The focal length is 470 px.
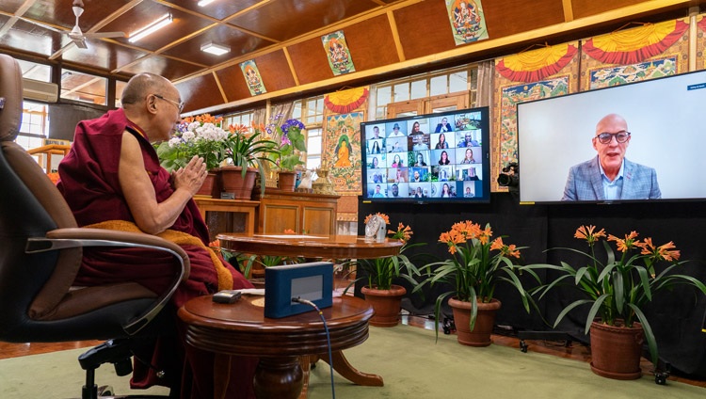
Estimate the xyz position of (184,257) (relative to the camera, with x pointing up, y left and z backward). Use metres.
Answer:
(-0.16, 0.46, -1.27)

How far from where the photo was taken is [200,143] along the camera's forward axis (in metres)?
3.08

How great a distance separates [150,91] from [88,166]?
0.34 meters

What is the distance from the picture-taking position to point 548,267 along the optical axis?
2.82m

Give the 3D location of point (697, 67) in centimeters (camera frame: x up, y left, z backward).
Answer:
(101, -263, -358)

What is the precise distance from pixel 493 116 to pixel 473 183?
1.56 m

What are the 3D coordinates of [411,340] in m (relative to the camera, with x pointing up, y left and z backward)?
(-0.89, -0.37, -2.96)

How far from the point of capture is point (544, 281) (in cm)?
303

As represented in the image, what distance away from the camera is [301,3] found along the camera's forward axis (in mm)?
5219

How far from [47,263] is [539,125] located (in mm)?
2985

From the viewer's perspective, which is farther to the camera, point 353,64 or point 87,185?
point 353,64

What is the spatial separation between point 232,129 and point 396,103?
9.99 feet

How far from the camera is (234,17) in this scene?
566 cm

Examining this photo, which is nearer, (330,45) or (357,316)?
(357,316)

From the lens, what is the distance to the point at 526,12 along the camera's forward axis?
4328 millimetres

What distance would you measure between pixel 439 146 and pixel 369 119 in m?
2.30

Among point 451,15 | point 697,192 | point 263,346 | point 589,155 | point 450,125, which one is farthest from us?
point 451,15

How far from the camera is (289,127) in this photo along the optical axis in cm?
372

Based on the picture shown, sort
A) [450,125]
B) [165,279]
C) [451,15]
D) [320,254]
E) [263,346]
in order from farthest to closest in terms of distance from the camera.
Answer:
[451,15] > [450,125] > [320,254] > [165,279] > [263,346]

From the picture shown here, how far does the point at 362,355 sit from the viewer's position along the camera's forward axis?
2582 millimetres

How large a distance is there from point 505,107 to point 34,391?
429 cm

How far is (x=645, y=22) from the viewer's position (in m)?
3.88

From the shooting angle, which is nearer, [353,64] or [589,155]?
[589,155]
